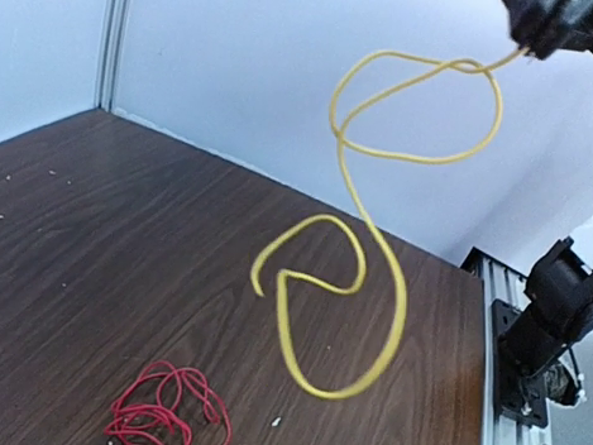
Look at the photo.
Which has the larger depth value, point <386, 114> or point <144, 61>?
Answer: Point <144, 61>.
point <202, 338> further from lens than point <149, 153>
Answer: No.
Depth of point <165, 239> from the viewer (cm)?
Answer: 44.1cm.
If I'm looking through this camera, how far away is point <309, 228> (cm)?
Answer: 54.6cm.
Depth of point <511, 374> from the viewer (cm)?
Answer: 40.3cm.
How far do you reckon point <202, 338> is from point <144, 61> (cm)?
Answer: 55.3cm.
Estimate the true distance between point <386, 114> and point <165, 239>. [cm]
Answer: 36.0cm.
